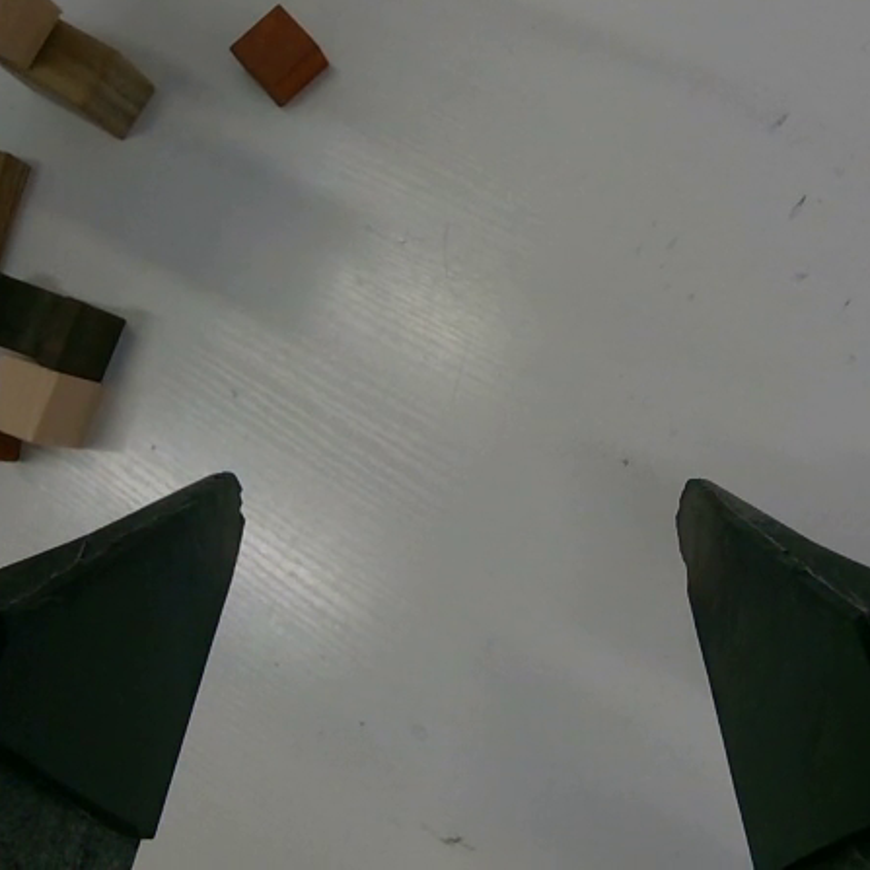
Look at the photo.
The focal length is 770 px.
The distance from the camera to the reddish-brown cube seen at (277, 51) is 33 centimeters.
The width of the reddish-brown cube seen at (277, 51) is 3 centimeters.
